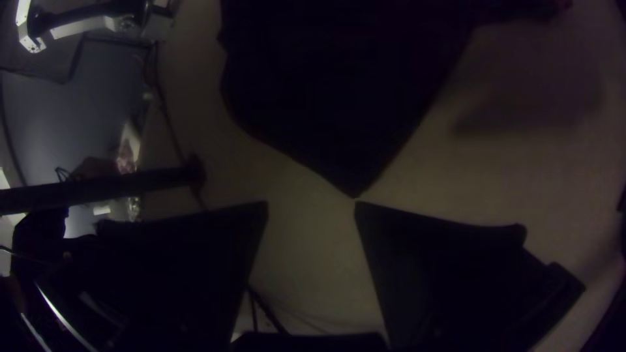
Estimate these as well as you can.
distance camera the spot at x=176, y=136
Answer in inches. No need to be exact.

13 inches.

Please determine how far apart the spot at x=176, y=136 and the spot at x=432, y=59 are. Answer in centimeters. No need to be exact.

36 centimeters.

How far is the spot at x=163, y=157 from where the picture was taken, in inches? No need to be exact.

14 inches.

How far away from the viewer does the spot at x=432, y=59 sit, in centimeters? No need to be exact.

13 centimeters.

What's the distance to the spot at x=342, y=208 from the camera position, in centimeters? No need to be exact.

18 centimeters.

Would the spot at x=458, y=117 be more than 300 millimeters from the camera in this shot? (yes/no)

No.

